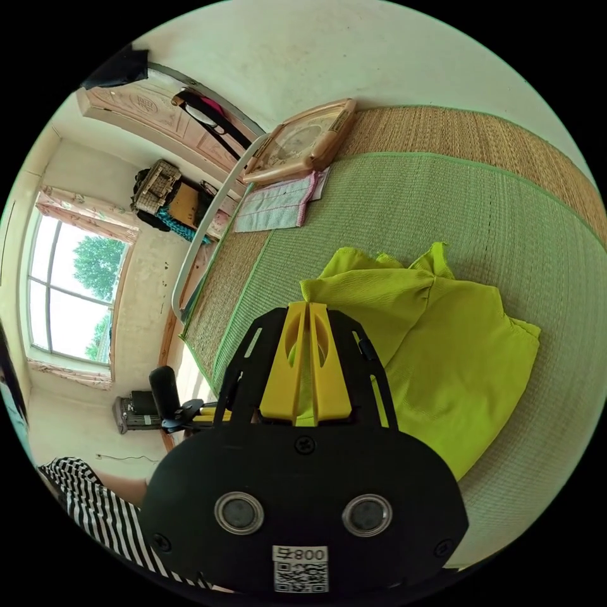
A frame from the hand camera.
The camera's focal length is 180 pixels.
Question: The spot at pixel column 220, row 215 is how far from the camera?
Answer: around 1.550 metres

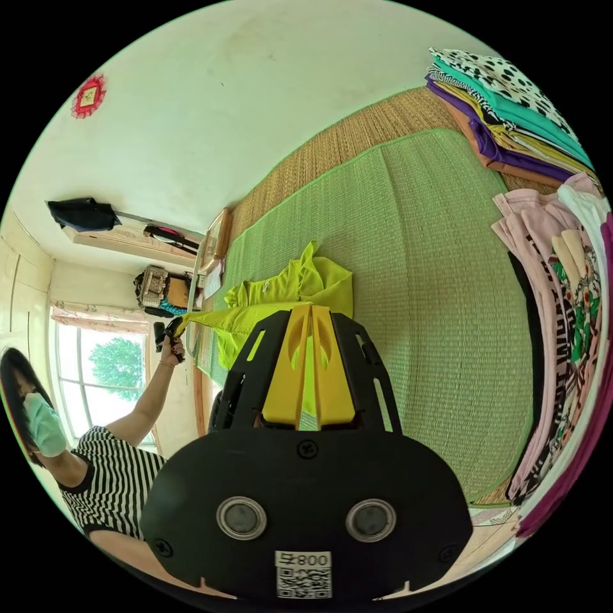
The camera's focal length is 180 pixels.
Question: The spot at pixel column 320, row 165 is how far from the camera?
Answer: around 0.450 metres

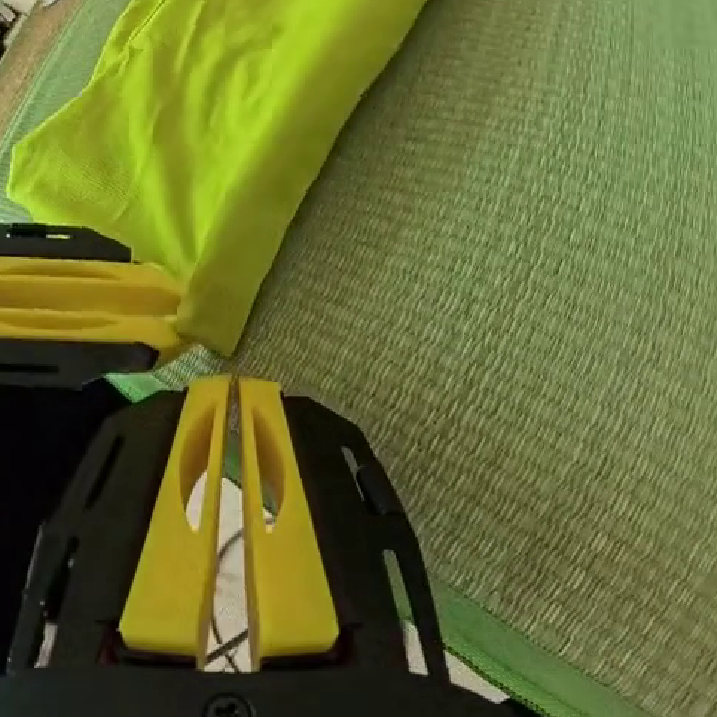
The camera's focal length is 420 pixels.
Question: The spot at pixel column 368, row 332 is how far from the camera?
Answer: around 0.173 metres

